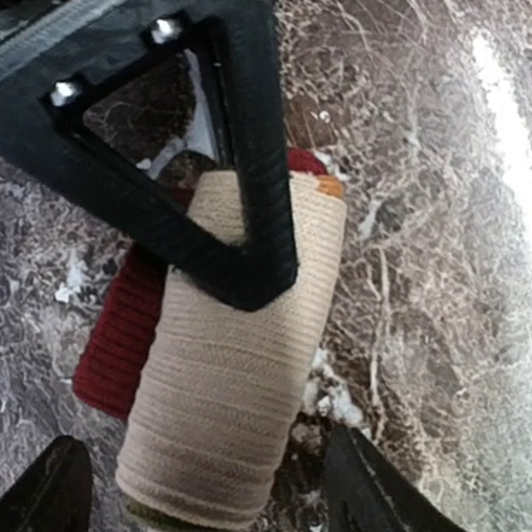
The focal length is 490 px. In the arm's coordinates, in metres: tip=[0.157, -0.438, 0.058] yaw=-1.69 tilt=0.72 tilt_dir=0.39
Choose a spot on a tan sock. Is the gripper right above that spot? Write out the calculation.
Tan sock: at (216, 406)
Where the gripper would land: (225, 439)
Gap right in the image ≈ -0.002 m
Gap up in the image ≈ 0.008 m
Image right, in the arm's axes = (cos(yaw), sin(yaw)) = (cos(-1.69), sin(-1.69)) = (-0.119, -0.993)
Image up, in the arm's axes = (-sin(yaw), cos(yaw)) = (0.993, -0.119)
Move = gap right × image right + gap up × image up = -0.002 × (-0.119, -0.993) + 0.008 × (0.993, -0.119) = (0.008, 0.001) m
Target = tip + move = (0.157, -0.438) + (0.008, 0.001) = (0.165, -0.437) m
Distance to move = √(0.008² + 0.001²) = 0.008 m
Lined up (within 0.02 m)? 0.008 < 0.02, so yes
